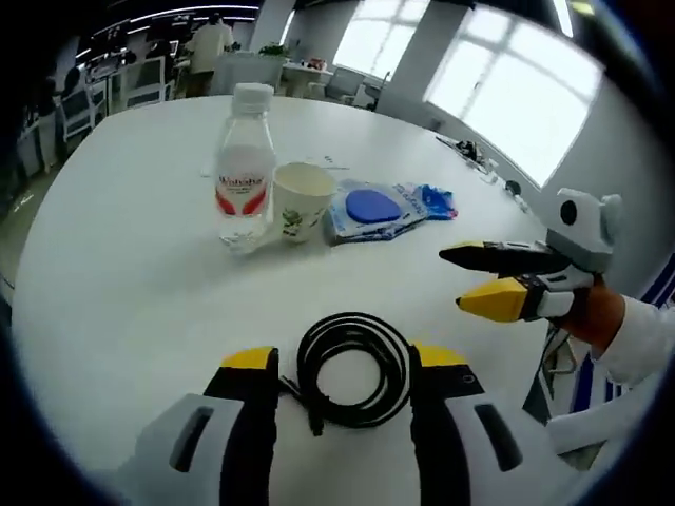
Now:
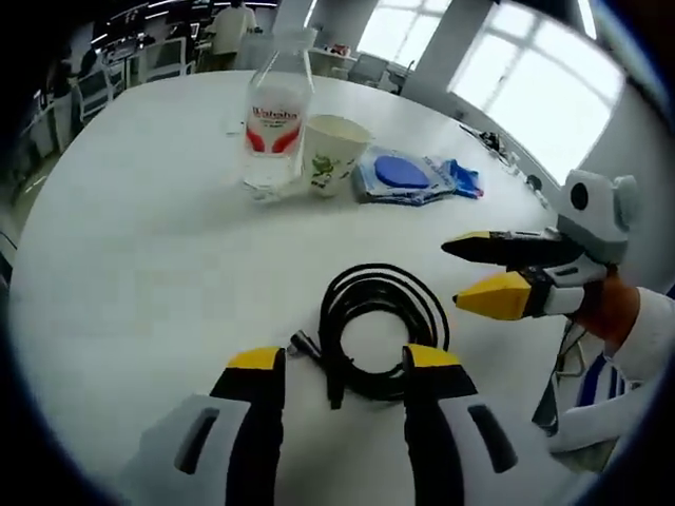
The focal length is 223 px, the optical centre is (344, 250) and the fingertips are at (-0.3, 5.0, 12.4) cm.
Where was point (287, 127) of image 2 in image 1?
[253, 192]
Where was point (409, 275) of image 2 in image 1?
[379, 320]
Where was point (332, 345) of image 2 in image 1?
[310, 385]
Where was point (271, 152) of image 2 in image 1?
[242, 214]
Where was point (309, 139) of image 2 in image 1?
[277, 194]
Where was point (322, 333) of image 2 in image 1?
[300, 376]
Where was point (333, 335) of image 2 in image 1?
[310, 377]
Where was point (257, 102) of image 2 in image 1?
[224, 170]
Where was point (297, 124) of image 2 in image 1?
[263, 187]
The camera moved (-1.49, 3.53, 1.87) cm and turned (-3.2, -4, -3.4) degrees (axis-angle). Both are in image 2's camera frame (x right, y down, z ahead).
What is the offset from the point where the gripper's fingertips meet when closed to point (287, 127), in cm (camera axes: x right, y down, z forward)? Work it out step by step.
Same point in image 1: (253, 192)
Lens distortion: too large to triangulate
Depth ≈ 15.4 cm
Right of the camera ≈ -4.6 cm
Down from the camera ≈ -9.9 cm
From the fingertips = (right, down, depth) - fingertips = (-4.6, -9.9, 15.4) - (-0.3, 5.0, 12.4) = (-4.3, -14.9, 3.0) cm
Between the fingers? no
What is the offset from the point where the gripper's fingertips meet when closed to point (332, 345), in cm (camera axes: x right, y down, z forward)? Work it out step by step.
Same point in image 1: (310, 385)
Lens distortion: too large to triangulate
Depth ≈ 14.6 cm
Right of the camera ≈ -0.8 cm
Down from the camera ≈ 6.6 cm
From the fingertips = (right, down, depth) - fingertips = (-0.8, 6.6, 14.6) - (-0.3, 5.0, 12.4) = (-0.5, 1.6, 2.2) cm
Between the fingers? no
